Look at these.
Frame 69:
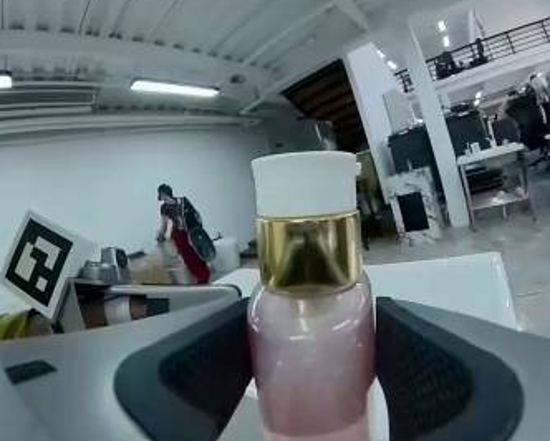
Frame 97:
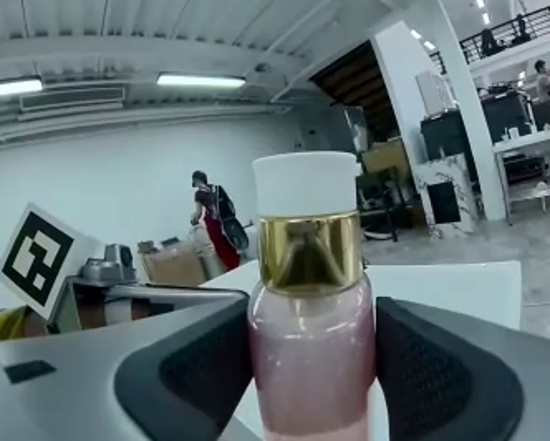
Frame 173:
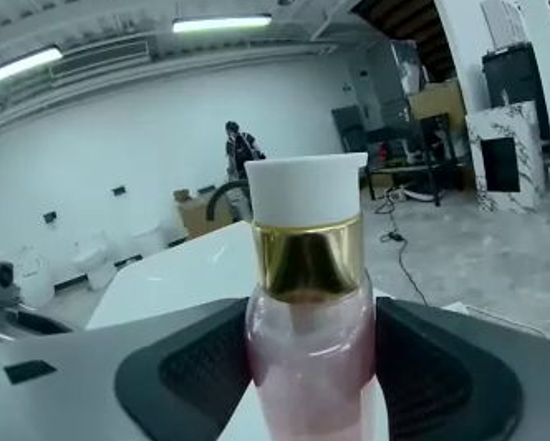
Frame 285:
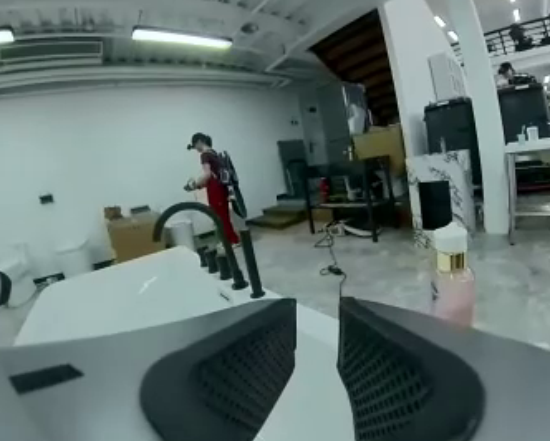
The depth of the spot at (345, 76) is 3.7 m.
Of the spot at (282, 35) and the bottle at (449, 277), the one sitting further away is the spot at (282, 35).
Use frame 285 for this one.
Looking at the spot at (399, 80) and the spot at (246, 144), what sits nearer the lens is the spot at (399, 80).
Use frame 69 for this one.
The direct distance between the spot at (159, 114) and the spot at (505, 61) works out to 8.8 m.
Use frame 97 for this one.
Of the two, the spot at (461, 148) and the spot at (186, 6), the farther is the spot at (461, 148).
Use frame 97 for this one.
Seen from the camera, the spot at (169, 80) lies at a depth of 2.5 m.
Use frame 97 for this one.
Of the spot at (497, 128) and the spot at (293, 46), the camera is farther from the spot at (293, 46).
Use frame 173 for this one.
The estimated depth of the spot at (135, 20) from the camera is 2.2 m.
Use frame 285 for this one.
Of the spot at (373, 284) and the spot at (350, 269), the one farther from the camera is the spot at (350, 269).
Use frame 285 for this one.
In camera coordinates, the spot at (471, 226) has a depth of 1.8 m.
